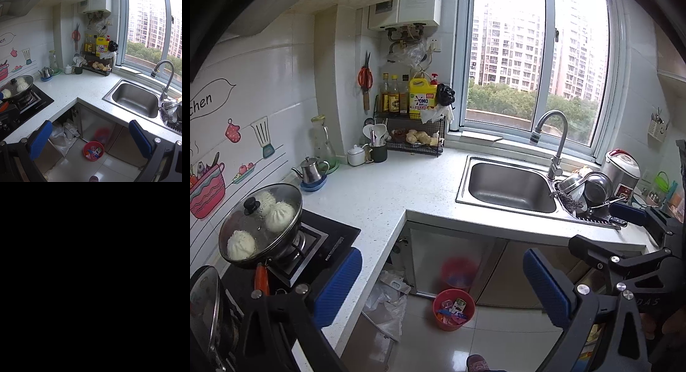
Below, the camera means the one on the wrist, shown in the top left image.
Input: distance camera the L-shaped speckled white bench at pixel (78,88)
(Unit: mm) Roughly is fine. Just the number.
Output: 751
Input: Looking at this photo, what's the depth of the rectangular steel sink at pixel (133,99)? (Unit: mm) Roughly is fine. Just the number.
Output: 898
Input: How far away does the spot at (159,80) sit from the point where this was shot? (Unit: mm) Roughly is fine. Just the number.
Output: 799
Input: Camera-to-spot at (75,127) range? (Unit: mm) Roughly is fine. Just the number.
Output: 980
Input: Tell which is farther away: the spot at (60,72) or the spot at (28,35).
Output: spot at (60,72)
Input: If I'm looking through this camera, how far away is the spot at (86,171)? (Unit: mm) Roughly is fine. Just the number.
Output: 747
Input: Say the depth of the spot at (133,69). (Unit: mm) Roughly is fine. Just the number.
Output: 951
